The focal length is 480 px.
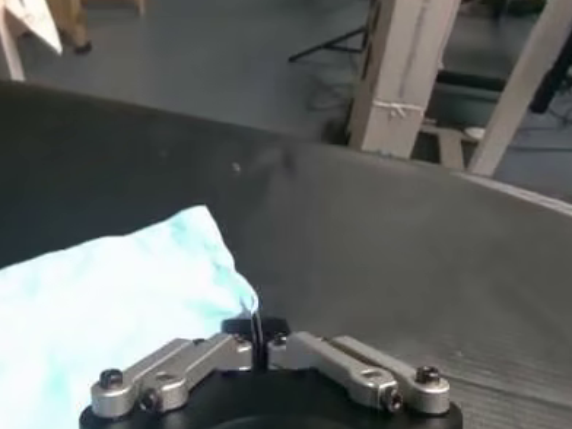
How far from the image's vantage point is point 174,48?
216.6 centimetres

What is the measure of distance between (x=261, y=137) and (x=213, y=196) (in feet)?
0.227

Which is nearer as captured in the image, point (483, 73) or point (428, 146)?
point (428, 146)

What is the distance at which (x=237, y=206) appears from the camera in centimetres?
28.2

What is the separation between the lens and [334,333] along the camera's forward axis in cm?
22.9

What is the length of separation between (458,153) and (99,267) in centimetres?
162.6

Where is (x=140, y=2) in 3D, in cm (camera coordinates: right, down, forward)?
(-74.1, -108.1, 236.1)

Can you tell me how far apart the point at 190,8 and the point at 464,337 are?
104.17 inches

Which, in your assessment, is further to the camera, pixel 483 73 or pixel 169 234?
pixel 483 73

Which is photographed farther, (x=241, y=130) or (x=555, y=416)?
(x=241, y=130)

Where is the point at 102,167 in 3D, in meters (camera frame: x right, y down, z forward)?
(-0.117, -0.030, 0.294)

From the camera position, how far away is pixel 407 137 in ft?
3.617

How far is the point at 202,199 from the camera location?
0.283 m

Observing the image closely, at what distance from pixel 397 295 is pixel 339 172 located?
0.096 metres

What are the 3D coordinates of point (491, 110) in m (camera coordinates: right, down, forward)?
(0.808, -0.415, 2.007)

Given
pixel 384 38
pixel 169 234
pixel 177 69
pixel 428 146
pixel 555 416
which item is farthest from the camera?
pixel 177 69

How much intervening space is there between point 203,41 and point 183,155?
2123 millimetres

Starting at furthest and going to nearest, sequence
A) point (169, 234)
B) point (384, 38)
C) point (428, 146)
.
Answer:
point (428, 146) → point (384, 38) → point (169, 234)

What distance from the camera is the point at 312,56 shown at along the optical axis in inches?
88.00

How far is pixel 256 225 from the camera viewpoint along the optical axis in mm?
273

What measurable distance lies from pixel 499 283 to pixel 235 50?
7.033 feet

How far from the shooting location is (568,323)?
25.1cm

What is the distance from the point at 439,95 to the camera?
6.762 ft
